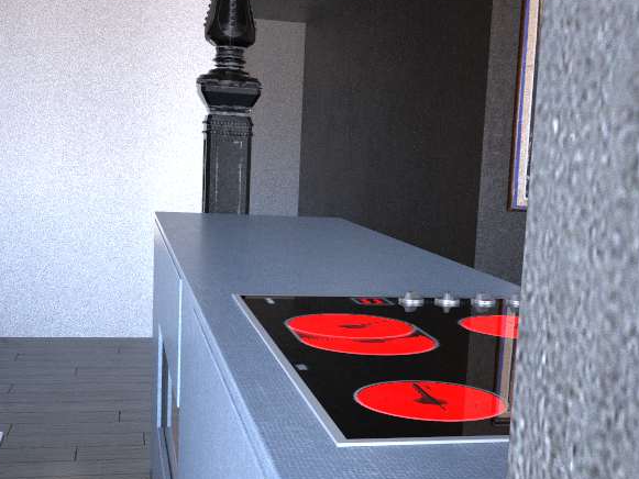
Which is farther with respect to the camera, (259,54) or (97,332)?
(259,54)

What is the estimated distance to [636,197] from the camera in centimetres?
19

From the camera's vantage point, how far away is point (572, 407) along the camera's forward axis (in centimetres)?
22

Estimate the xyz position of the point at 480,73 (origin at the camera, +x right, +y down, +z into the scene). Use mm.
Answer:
(930, -961, 5664)

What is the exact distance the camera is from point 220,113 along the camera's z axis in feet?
11.0

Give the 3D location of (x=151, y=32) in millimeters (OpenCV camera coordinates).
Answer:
(-858, -1059, 5167)

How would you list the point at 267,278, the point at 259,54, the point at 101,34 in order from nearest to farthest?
the point at 267,278
the point at 101,34
the point at 259,54

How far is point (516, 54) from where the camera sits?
219 inches

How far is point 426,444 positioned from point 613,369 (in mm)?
602

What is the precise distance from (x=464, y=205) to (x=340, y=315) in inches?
180

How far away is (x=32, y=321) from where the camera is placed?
520cm

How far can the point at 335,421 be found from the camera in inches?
32.8

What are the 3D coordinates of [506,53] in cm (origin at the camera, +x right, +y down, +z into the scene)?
(106, -105, 555)

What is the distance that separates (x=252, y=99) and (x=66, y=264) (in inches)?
88.0

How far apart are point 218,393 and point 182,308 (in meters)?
0.72

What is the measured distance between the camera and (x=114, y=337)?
5277mm

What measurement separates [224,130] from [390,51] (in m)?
4.46

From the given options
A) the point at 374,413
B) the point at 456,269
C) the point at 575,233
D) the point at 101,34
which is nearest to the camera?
the point at 575,233

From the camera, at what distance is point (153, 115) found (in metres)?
5.21

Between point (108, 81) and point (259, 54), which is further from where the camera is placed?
point (259, 54)

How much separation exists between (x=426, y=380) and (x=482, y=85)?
4.81 m

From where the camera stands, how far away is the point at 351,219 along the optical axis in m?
8.74

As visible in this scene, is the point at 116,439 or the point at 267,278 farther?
the point at 116,439
